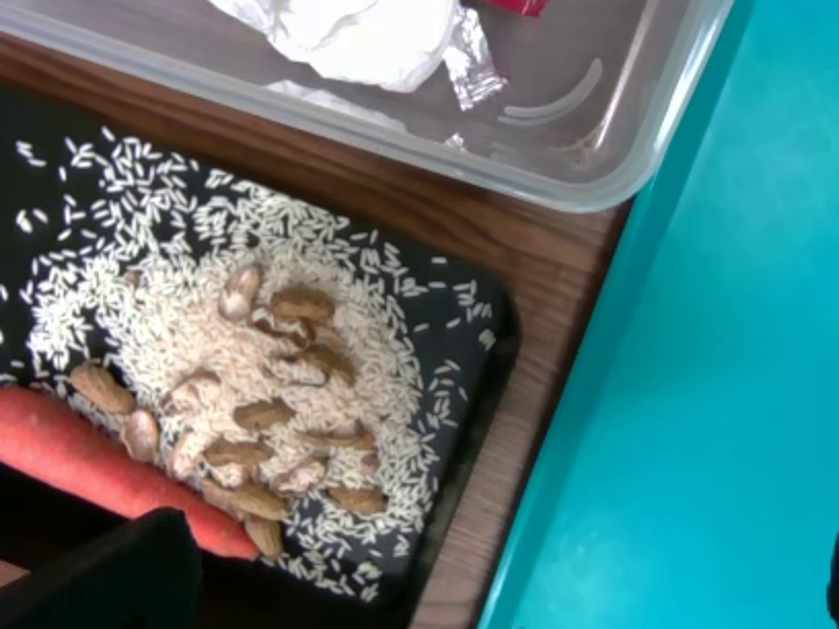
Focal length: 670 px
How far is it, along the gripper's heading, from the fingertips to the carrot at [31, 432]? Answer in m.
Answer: Close to 0.156 m.
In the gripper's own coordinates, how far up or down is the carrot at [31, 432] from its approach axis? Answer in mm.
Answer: Go 96 mm down.
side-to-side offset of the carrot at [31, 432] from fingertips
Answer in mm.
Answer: About 204 mm left, I think.
